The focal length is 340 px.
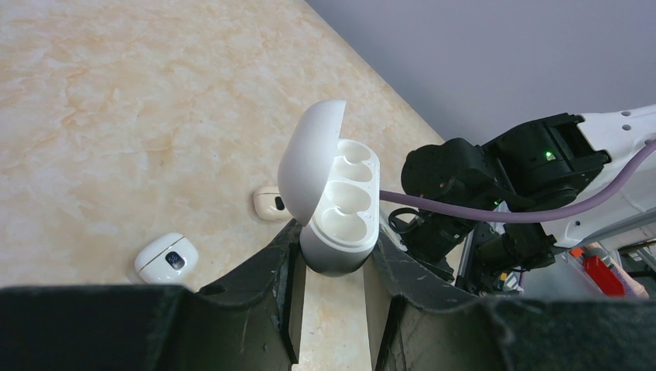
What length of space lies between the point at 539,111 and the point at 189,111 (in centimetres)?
72.3

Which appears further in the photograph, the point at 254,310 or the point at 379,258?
the point at 379,258

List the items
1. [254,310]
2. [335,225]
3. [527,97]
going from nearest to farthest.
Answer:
[254,310]
[335,225]
[527,97]

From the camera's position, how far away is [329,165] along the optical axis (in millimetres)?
104

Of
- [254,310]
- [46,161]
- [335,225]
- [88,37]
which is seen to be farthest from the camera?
[88,37]

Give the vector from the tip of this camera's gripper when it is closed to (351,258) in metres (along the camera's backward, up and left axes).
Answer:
(0.048, -0.003, -0.005)

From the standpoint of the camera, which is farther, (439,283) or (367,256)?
(367,256)

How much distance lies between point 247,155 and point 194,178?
0.08 meters

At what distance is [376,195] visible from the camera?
0.12 meters

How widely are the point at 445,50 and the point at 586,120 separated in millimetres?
509

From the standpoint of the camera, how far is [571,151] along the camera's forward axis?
0.30 m

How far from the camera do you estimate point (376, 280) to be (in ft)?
0.30

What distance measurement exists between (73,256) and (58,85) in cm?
19.9

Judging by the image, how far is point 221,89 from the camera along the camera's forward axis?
49.3 centimetres

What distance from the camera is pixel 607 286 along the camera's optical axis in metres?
0.84

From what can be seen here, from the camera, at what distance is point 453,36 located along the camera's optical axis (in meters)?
0.74

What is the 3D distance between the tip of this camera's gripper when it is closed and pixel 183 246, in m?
0.24

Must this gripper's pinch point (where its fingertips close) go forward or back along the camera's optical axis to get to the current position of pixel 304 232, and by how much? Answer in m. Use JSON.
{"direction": "back", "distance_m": 0.041}

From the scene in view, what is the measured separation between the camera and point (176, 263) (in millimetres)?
318

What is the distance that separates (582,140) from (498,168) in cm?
7.6

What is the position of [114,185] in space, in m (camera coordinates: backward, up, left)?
(-0.345, 0.000, 0.228)

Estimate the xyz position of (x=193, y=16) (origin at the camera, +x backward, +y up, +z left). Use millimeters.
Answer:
(-537, 274, 226)

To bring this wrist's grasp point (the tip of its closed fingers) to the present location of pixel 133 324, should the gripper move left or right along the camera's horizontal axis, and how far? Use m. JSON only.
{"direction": "left", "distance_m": 0.019}

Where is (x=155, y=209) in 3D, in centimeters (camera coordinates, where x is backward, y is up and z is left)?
(-35.5, -2.5, 19.1)

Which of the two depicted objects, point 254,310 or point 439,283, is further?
point 439,283

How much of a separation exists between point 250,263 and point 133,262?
0.942ft

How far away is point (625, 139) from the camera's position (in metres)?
0.30
